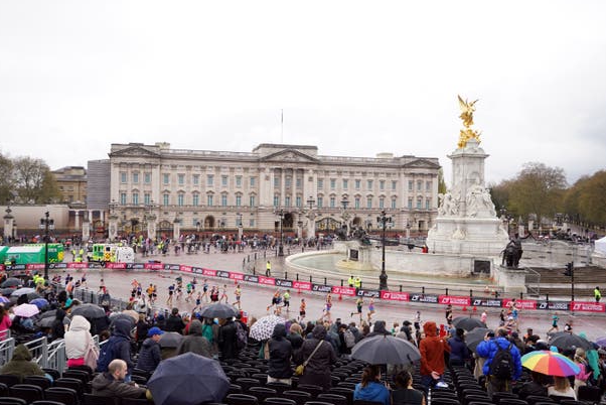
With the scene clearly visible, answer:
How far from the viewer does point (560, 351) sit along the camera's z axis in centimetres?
1242

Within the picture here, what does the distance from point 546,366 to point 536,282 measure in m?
30.1

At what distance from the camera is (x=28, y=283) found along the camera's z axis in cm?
2531

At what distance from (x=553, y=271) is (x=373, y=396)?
38.8 metres

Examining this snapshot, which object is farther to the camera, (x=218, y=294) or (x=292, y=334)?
(x=218, y=294)

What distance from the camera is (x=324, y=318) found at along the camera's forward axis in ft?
83.5

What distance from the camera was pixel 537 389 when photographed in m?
9.64

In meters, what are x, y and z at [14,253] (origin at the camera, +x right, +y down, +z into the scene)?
(-22.65, 4.00, 39.60)

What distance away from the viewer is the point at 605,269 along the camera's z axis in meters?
43.0

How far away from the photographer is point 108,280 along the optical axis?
37.8 metres

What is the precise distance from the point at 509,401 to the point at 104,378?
6553 millimetres

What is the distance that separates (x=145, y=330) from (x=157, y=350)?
154 inches

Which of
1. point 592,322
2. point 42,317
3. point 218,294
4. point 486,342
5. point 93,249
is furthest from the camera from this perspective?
point 93,249

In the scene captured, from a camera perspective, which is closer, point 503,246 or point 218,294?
point 218,294

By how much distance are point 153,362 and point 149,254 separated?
168ft

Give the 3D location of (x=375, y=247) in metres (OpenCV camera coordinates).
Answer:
(6.67, 4.11, 46.39)

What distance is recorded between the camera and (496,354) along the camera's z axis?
967 cm

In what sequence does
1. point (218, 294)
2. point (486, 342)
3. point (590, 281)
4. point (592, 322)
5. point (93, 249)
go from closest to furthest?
point (486, 342)
point (592, 322)
point (218, 294)
point (590, 281)
point (93, 249)

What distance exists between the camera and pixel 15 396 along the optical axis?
701 cm

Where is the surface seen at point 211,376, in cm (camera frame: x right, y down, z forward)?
(-120, 229, 666)

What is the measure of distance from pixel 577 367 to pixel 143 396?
751cm

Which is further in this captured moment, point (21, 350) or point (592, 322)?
point (592, 322)

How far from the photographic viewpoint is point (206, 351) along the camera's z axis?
941 cm
